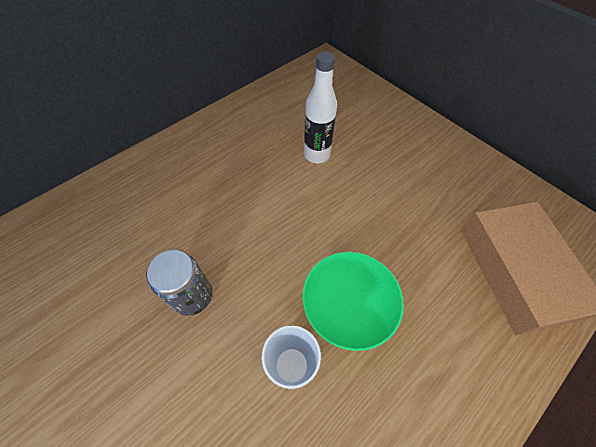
I'd like to know the distance between the bottle located at column 320, row 112 and the spot at pixel column 182, row 239. Report lengths in metres. Leave out the unit. 0.35
Need depth of the spot at pixel column 182, row 239 from the camera. Report lengths in metres. Leave out the unit. 0.63
Let me know the depth of the bowl located at column 353, row 301. Report lengths in metres. Leave out the unit. 0.56
From where the camera sits, does the bottle located at column 320, row 112 lie nearer than the jar located at column 179, row 282? No.
